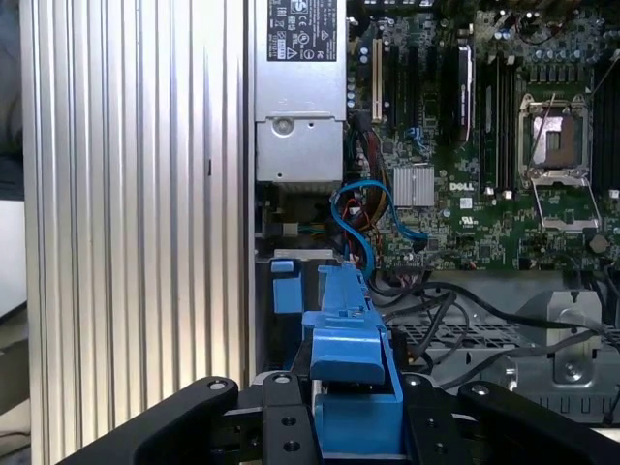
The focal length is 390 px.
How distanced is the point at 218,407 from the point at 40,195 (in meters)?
0.464

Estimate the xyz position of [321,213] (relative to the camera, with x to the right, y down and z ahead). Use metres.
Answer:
(0.013, -0.025, 0.406)

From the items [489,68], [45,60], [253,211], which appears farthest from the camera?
[45,60]

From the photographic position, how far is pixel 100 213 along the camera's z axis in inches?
17.34

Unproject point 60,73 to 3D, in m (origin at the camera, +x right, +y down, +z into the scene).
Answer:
(-0.287, -0.190, 0.438)

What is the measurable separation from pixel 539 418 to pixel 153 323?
16.85 inches

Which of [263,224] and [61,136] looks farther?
[61,136]

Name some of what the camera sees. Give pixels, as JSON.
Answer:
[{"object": "blue cables", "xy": [354, 185]}]

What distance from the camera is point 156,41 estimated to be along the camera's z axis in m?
0.438

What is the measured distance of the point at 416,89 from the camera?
414 mm

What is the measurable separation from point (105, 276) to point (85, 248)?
0.039 metres

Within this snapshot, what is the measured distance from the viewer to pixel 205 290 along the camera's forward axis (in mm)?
442

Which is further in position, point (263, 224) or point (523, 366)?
point (523, 366)

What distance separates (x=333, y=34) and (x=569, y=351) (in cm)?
34.0

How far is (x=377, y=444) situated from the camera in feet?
0.320

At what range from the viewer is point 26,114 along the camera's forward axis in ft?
1.445

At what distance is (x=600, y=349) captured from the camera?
34.5 cm

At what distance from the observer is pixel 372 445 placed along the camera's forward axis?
9.8 cm
